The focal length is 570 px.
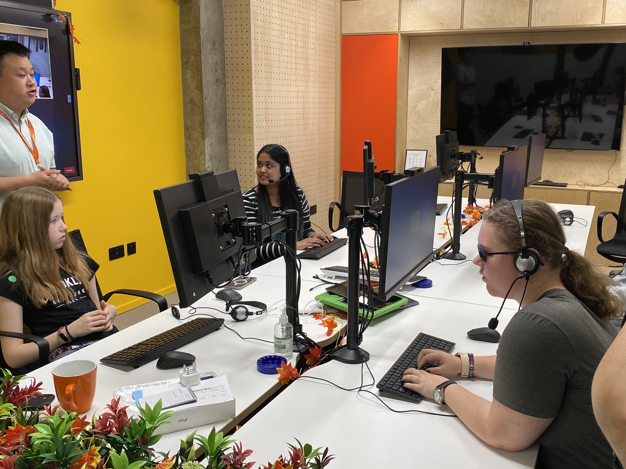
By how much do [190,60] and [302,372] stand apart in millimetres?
3396

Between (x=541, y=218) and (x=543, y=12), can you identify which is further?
(x=543, y=12)

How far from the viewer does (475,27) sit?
538cm

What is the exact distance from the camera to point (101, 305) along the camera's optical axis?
2363 mm

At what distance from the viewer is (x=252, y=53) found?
467 cm

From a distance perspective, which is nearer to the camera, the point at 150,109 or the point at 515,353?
the point at 515,353

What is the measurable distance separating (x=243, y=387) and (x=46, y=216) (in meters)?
1.07

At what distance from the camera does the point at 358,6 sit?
18.9 ft

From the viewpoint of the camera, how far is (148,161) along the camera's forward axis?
435 centimetres

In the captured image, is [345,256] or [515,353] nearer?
[515,353]

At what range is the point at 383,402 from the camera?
61.1 inches

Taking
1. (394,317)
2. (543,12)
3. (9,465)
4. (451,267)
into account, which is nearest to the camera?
(9,465)

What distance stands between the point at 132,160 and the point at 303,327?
2.64 m

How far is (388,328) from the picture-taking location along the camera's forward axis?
6.84 ft

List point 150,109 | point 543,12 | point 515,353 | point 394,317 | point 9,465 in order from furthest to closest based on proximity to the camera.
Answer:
point 543,12, point 150,109, point 394,317, point 515,353, point 9,465

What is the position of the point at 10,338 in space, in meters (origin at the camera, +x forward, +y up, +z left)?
(2.10, -0.37, 1.08)

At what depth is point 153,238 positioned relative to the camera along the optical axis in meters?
4.47

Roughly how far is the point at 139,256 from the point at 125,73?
1328 mm

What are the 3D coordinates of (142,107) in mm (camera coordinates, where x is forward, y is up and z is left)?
(4237, 932, 1247)

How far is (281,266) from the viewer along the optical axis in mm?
2905

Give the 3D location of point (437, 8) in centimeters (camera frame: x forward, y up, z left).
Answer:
(547, 221, -122)

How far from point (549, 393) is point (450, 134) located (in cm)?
253

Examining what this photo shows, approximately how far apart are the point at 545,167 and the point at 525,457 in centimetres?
497
